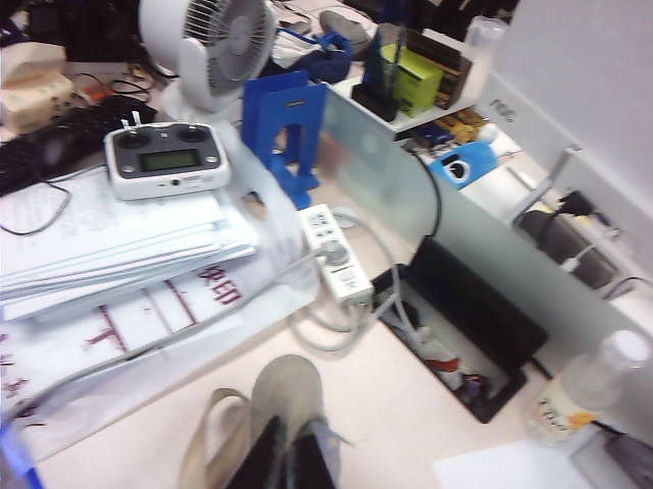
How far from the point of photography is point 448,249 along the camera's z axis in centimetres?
74.8

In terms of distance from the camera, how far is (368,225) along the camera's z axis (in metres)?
0.84

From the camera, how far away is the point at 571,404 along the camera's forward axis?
553mm

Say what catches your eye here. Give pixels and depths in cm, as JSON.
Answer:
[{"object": "power strip", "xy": [335, 254], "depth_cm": 70.8}, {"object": "plastic bottle", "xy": [586, 393], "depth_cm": 53.7}, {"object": "white fan", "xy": [210, 42], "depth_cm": 77.7}, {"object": "blue stand", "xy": [286, 127], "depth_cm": 86.2}, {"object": "grey remote controller", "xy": [169, 157], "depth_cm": 71.0}]

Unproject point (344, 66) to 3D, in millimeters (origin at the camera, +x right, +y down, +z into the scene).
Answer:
(27, -403, 1062)

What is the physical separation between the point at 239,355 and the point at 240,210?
24.1 centimetres

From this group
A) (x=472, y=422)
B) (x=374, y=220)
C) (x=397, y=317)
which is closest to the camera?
(x=472, y=422)

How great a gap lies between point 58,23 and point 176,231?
2.107ft

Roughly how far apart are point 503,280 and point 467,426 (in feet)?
0.70

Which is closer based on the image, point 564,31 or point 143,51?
point 564,31

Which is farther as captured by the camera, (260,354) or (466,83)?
(466,83)

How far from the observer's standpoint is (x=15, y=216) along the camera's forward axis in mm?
652

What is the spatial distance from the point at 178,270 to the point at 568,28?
0.67m

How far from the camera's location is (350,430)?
1.945 ft

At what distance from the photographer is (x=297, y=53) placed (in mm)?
1048

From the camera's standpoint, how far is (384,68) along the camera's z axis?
0.89 meters

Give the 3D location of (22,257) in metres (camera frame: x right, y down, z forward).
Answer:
(-0.403, 0.019, 0.607)

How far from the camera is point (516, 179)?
36.50 inches
